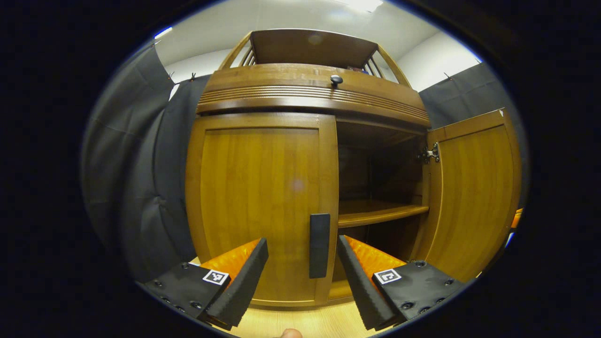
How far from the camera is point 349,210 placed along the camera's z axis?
36.4 centimetres

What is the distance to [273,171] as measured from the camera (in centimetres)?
24.3

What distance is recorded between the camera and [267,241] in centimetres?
23.3

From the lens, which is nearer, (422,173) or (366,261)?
(366,261)

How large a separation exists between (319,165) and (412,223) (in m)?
0.371

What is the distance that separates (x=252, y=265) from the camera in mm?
92

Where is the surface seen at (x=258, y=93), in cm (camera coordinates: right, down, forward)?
(-7.8, -16.8, 24.1)

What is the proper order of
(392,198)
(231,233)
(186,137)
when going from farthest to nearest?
1. (186,137)
2. (392,198)
3. (231,233)

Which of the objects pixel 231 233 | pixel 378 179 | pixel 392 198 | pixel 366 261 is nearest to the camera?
pixel 366 261

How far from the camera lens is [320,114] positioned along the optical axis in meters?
0.254

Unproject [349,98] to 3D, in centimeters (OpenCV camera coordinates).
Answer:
(9.9, -16.6, 25.8)

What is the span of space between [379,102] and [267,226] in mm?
363

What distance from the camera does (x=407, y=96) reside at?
0.906 feet

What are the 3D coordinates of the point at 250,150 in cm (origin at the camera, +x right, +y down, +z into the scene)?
(-8.3, -3.9, 24.0)

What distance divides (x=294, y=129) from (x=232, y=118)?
0.382 ft

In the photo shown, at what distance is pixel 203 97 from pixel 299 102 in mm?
207

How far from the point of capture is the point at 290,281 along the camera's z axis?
230 mm

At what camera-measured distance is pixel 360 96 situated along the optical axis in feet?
0.861

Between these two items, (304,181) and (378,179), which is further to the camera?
(378,179)

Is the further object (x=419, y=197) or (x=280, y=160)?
(x=419, y=197)

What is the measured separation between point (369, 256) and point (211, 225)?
253 mm

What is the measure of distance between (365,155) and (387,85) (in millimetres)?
380

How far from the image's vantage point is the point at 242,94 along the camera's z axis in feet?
0.782
